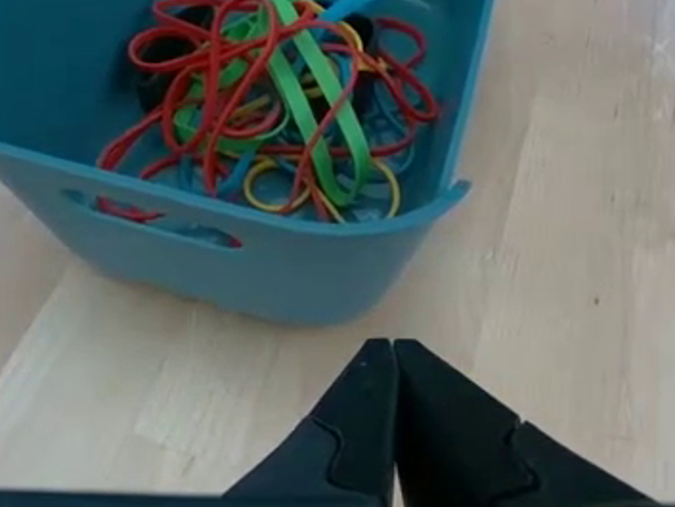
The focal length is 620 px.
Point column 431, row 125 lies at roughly 24.2 centimetres from the camera.
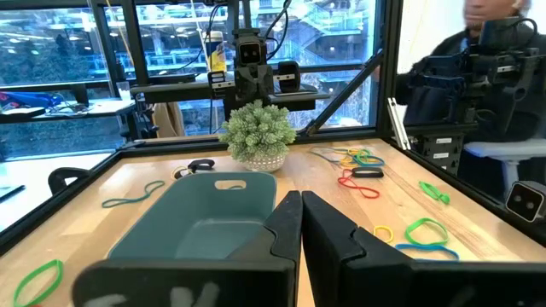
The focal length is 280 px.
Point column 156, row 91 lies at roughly 89.2 centimetres from the camera.
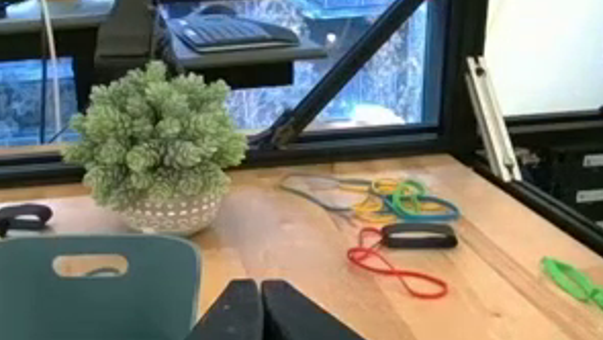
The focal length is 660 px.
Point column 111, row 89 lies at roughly 51.9 centimetres from the camera.
